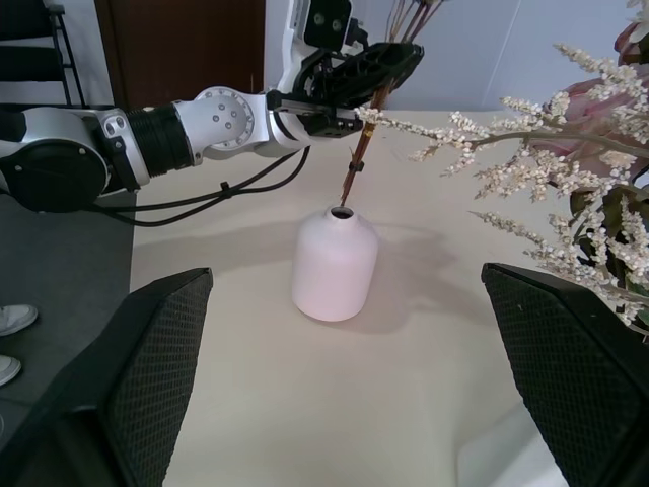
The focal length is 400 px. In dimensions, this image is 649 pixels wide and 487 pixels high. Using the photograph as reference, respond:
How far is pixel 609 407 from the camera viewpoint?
0.060 meters

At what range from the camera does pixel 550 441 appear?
7.5 cm

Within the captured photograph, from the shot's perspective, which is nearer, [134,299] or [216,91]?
[134,299]

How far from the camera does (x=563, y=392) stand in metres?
0.071

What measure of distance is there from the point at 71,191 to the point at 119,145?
4.8 cm

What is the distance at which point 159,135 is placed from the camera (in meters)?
0.315

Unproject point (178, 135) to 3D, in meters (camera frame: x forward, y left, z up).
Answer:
(0.322, 0.112, 0.085)

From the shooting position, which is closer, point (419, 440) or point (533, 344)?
point (533, 344)

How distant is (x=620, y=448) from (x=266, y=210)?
0.423 metres

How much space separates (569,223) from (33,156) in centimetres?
29.9

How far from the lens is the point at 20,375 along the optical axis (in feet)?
3.428

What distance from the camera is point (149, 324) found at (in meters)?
0.067

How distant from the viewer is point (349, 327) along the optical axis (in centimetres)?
35.2

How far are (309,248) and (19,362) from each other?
111.3cm

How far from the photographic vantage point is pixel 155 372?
0.067 m

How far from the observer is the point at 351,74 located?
0.918ft

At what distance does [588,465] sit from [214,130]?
0.326m

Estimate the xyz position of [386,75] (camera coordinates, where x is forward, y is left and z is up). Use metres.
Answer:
(0.260, -0.045, 0.108)

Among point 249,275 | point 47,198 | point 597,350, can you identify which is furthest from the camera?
point 249,275

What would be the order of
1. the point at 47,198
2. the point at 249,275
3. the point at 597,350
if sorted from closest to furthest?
the point at 597,350, the point at 47,198, the point at 249,275

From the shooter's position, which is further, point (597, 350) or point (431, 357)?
point (431, 357)

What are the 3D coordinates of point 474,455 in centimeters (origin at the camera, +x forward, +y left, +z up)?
(26.1, -10.3, -14.1)
